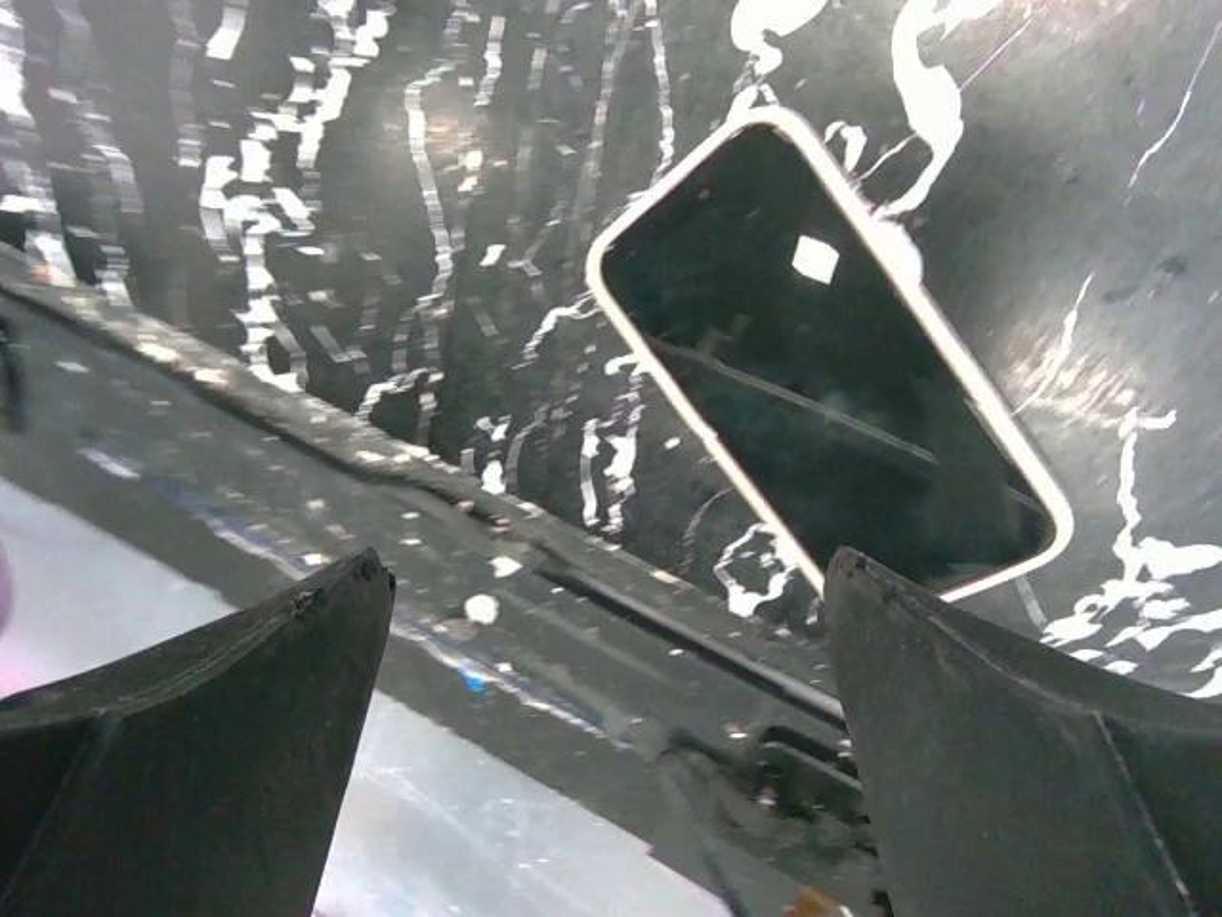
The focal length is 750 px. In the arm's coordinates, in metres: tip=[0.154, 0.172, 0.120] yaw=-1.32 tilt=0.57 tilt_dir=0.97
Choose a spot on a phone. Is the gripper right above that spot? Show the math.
Phone: pixel (774, 310)
Going straight down, the gripper lands at: (730, 404)
Gap right in the picture ≈ 0.011 m
Gap up in the picture ≈ 0.030 m
Picture right, in the arm's axes = (cos(yaw), sin(yaw)) = (cos(-1.32), sin(-1.32)) = (0.248, -0.969)
Picture up, in the arm's axes = (-sin(yaw), cos(yaw)) = (0.969, 0.248)
Move = gap right × picture right + gap up × picture up = 0.011 × (0.248, -0.969) + 0.030 × (0.969, 0.248) = (0.032, -0.003) m
New position = tip + move = (0.154, 0.172) + (0.032, -0.003) = (0.186, 0.169) m
Length of the move = √(0.032² + (-0.003)²) = 0.032 m
Lined up (within 0.02 m)? 0.032 ≥ 0.02, so no
